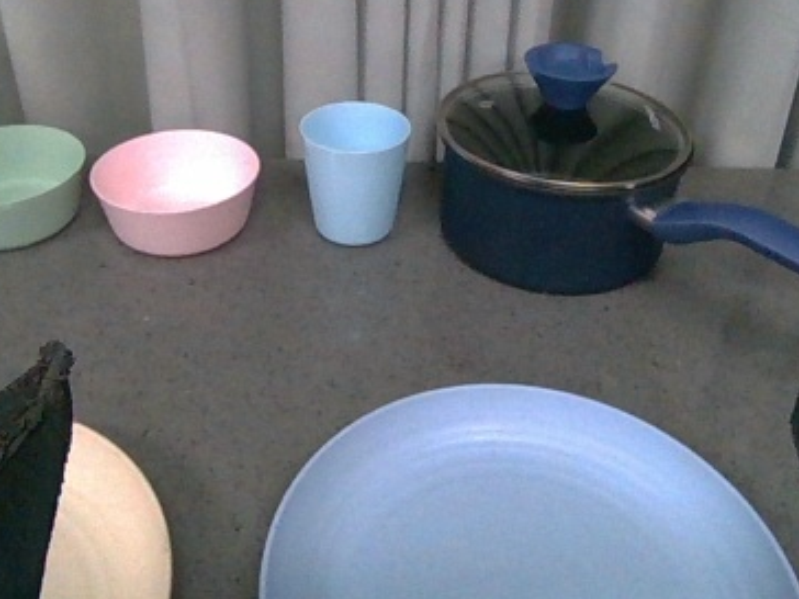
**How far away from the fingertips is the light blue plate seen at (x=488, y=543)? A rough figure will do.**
about 0.34 meters

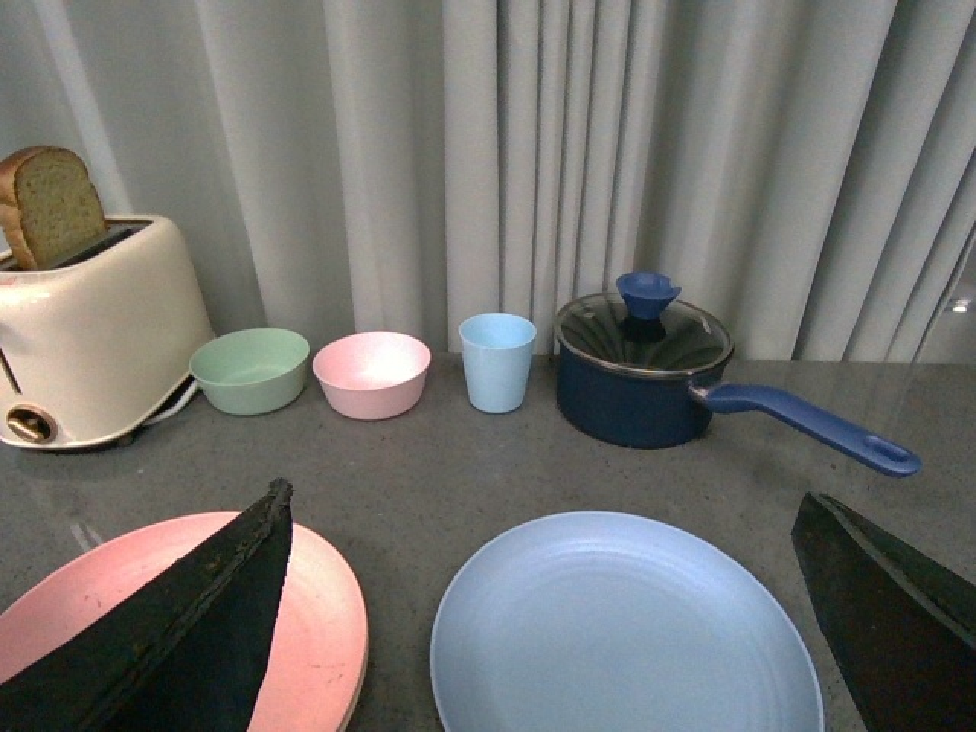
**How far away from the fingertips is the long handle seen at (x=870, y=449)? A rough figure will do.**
about 0.42 meters

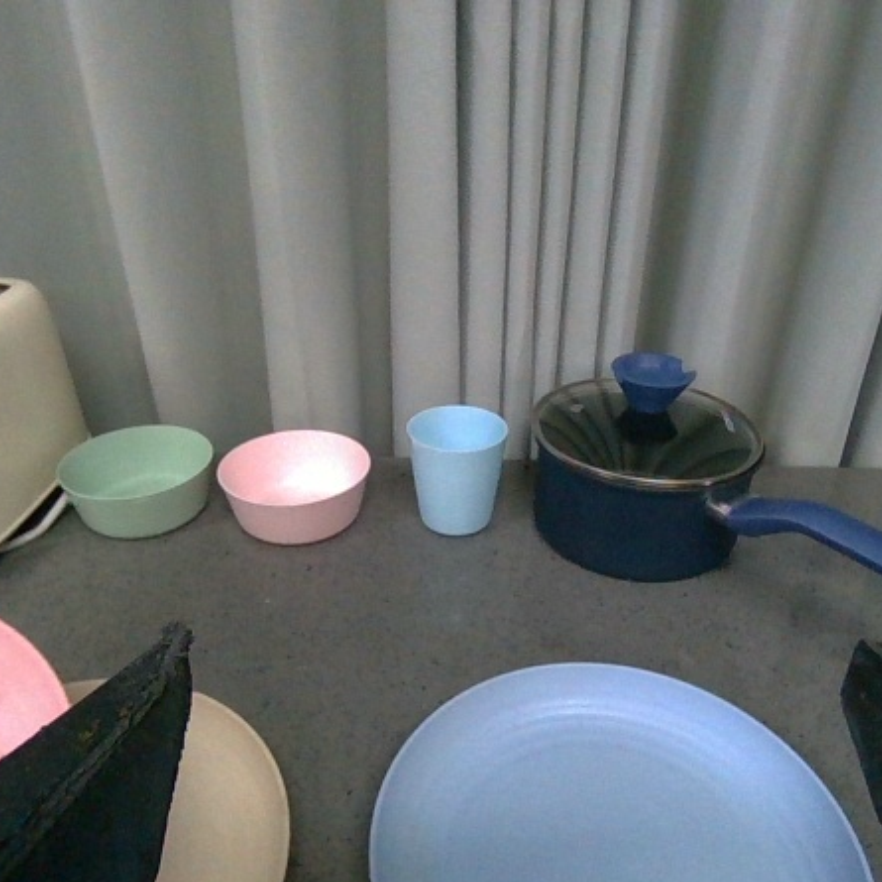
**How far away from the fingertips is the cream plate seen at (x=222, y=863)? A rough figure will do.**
about 0.32 meters

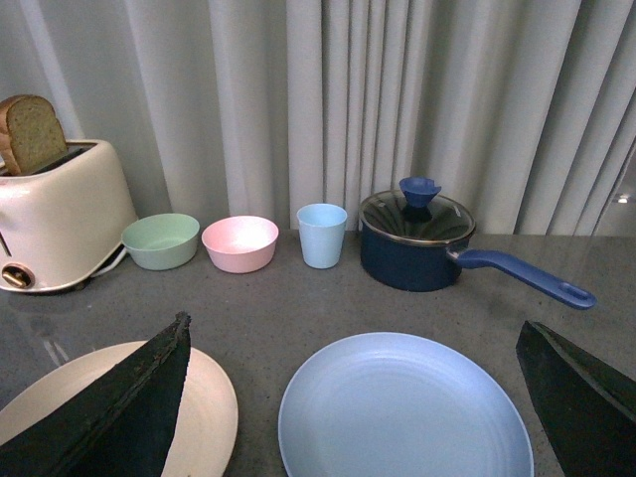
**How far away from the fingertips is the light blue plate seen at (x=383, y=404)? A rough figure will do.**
about 0.33 meters

